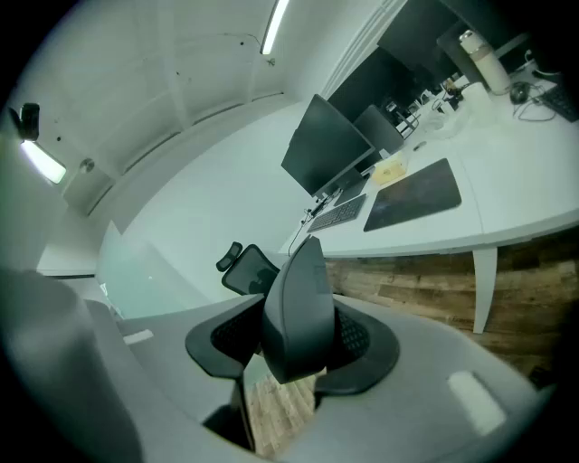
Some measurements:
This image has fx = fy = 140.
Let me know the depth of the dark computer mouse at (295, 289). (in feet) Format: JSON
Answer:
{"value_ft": 0.3}
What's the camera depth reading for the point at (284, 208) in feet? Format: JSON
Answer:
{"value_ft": 6.7}
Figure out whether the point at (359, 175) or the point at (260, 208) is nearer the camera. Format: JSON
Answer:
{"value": "point at (359, 175)"}
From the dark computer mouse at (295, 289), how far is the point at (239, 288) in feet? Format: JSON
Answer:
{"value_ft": 4.5}
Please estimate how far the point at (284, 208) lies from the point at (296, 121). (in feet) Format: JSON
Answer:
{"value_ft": 6.8}
